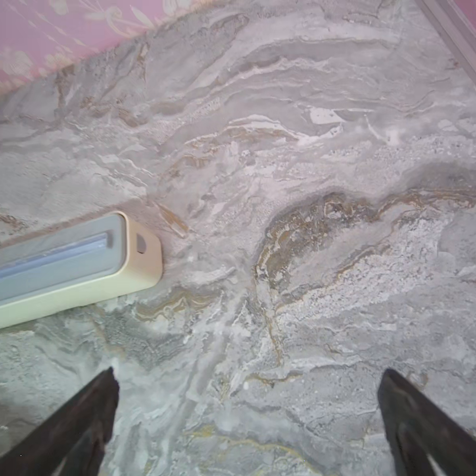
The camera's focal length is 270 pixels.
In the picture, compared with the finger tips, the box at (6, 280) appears higher.
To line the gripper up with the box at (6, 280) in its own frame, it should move 205 millimetres left and 48 millimetres down.
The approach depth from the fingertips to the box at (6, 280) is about 124 millimetres.
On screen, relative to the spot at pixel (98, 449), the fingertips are higher.
